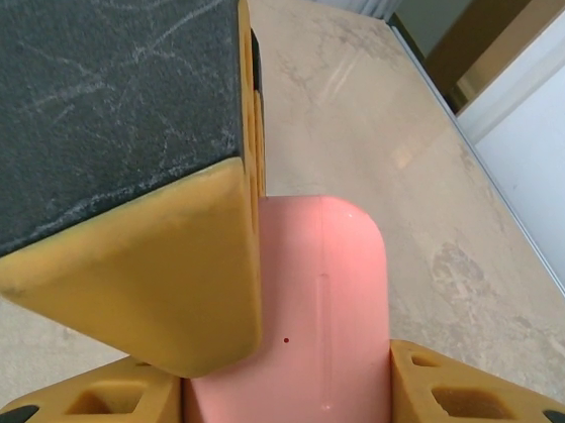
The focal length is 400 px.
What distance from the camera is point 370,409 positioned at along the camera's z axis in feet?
0.250

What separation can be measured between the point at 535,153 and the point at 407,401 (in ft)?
2.137

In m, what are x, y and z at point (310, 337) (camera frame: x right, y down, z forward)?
(0.005, 0.024, 0.076)

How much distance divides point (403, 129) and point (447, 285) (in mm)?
232

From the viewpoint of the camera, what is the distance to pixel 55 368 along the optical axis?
0.763ft

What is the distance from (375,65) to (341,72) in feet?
0.286

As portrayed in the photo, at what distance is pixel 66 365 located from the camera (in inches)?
9.29

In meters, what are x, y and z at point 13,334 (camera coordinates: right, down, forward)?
(-0.159, 0.073, 0.235)

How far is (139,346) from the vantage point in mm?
69

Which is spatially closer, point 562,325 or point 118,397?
point 118,397

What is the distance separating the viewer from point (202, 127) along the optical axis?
0.177ft

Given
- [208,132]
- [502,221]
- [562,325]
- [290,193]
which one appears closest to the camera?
[208,132]

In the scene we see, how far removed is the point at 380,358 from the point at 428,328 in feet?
1.035

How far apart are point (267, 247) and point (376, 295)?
2.4 cm

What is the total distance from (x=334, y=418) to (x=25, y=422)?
0.052 m

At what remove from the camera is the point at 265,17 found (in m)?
0.558

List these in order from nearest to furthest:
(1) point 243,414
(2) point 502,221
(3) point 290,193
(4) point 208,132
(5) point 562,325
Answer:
(4) point 208,132 → (1) point 243,414 → (3) point 290,193 → (5) point 562,325 → (2) point 502,221

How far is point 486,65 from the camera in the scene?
660mm

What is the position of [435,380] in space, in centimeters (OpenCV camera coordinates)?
(2.8, 3.1, 7.2)

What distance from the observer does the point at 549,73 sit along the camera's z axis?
0.577 metres

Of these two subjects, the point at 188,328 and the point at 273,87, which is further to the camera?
the point at 273,87

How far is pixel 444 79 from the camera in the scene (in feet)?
2.394

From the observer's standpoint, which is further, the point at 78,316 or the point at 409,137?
the point at 409,137
